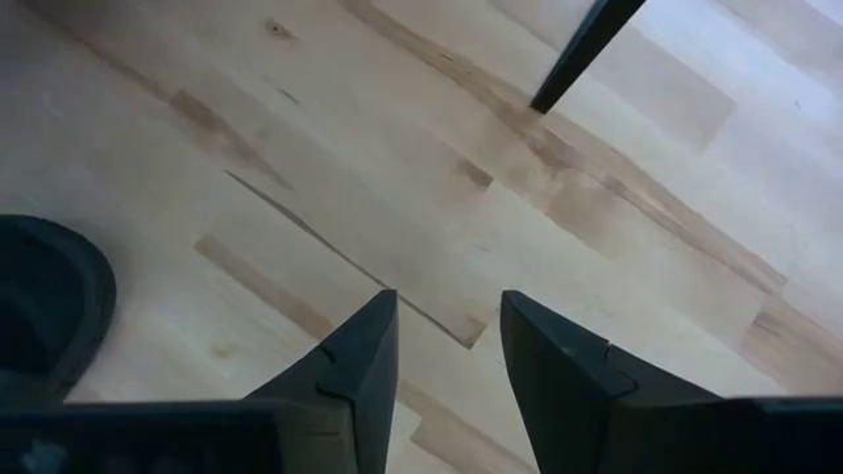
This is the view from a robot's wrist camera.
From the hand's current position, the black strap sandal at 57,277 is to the left.
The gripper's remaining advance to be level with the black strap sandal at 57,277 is 3.5 in.
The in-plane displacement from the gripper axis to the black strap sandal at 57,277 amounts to 7.3 in left and 1.4 in down.
